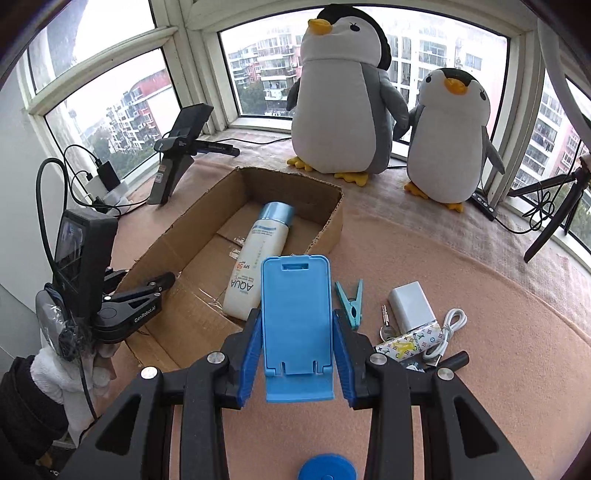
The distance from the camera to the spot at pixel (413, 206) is 31.0 cm.
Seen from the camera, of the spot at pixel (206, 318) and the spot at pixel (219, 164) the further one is the spot at pixel (219, 164).
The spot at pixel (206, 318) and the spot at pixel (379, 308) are 18.9 cm apart.
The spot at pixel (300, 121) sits 32.5 cm from the camera.
